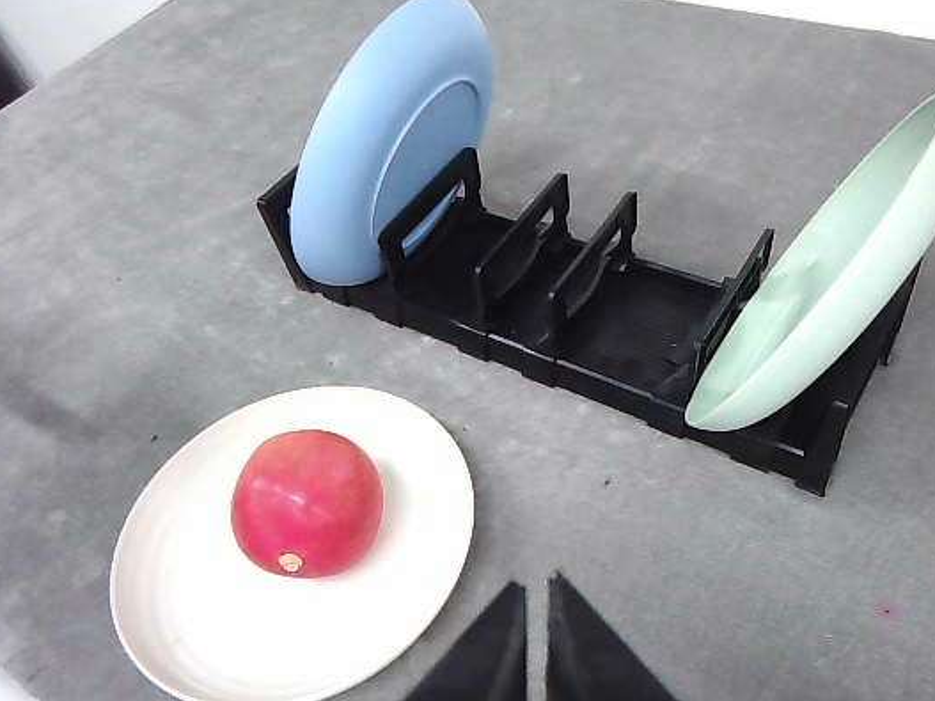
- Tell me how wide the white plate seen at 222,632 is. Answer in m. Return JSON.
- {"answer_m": 0.201}
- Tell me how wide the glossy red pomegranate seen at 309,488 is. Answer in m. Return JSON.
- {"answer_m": 0.076}
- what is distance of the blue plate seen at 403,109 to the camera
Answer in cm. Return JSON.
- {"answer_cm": 45.5}
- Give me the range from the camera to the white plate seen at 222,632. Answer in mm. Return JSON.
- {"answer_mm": 432}
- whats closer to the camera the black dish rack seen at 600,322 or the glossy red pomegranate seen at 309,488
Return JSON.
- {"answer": "glossy red pomegranate"}
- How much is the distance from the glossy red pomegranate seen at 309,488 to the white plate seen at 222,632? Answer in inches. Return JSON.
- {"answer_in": 3.8}
